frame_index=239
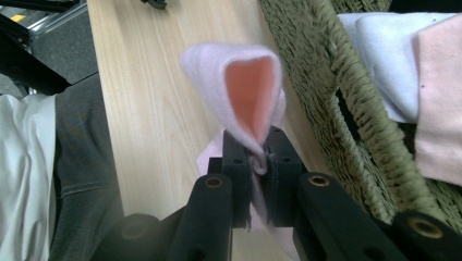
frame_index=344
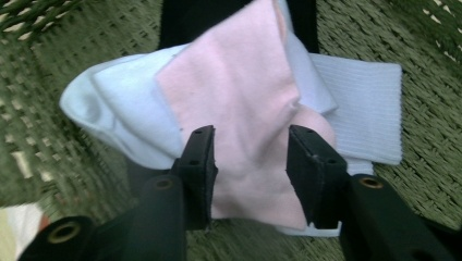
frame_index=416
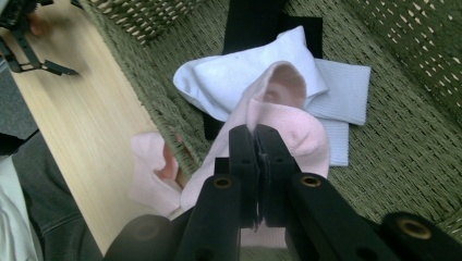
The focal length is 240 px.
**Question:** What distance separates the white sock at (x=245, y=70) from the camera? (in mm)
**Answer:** approx. 265 mm

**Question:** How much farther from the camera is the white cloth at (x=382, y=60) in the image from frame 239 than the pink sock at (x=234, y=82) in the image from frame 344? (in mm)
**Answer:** 26 mm

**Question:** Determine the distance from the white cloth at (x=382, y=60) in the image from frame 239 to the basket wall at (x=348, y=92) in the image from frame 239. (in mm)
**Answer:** approx. 91 mm

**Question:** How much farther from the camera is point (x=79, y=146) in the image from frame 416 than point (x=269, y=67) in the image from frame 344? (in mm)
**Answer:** 214 mm

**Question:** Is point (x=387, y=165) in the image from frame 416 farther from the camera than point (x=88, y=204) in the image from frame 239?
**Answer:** no

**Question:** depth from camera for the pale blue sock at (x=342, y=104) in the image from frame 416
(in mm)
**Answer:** approx. 264 mm

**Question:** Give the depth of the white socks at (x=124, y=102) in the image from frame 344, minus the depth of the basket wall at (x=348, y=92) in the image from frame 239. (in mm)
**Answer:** 48 mm

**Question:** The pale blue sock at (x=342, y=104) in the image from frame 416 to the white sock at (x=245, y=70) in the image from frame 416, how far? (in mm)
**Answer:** approx. 114 mm

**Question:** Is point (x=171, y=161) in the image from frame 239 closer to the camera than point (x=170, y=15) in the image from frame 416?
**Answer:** yes

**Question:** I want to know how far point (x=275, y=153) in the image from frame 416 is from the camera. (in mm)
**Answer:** approx. 83 mm

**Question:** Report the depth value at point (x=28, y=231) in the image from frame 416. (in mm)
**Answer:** approx. 390 mm

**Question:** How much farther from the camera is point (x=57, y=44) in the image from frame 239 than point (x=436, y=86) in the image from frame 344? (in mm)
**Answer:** 1066 mm

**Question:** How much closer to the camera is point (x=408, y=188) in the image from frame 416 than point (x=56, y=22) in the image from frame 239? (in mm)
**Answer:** 998 mm

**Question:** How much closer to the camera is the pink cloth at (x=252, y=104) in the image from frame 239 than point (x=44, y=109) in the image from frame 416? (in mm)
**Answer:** 247 mm

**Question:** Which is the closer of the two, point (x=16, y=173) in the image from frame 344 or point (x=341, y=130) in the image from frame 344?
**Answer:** point (x=16, y=173) in the image from frame 344

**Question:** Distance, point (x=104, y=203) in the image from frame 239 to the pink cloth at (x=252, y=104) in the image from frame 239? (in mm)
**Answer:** approx. 326 mm

